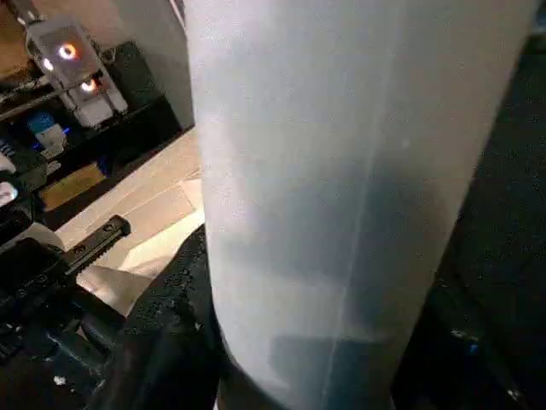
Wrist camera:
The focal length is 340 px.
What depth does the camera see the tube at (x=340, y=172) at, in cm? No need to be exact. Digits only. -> 5
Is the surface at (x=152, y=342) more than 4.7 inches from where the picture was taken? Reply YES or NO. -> NO.
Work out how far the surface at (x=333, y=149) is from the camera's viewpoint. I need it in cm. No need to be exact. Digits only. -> 4
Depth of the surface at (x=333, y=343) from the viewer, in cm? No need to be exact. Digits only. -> 6
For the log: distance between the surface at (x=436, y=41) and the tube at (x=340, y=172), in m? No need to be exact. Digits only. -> 0.02
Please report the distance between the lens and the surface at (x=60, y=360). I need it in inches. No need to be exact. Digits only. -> 8
